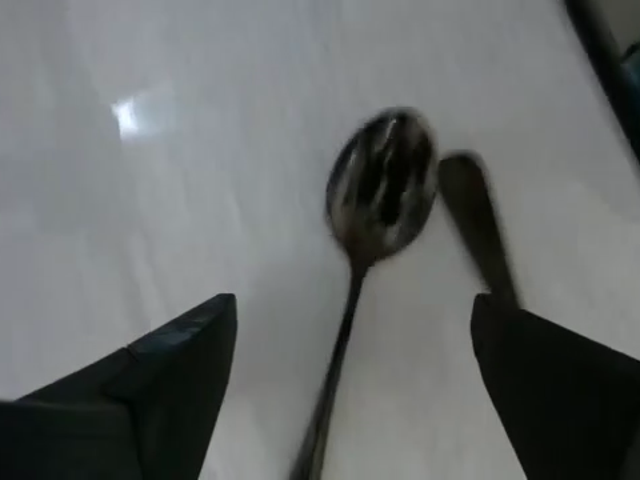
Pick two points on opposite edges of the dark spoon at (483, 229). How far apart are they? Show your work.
Actual span ≈ 1.5 cm
Opposite edges: (462, 236), (498, 226)
Apparent span = √((498 - 462)² + (236 - 226)²) = 37 px
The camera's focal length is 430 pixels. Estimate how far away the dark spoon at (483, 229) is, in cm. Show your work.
Distance from the camera = focal length × actual span / apparent span = 430 × 1.5 / 37 = 17.4 cm
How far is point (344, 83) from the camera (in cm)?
17.3
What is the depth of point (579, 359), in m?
0.070
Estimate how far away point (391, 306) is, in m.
0.163
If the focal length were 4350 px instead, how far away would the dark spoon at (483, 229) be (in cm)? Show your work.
Distance from the camera = focal length × actual span / apparent span = 4350 × 1.5 / 37 = 176.4 cm
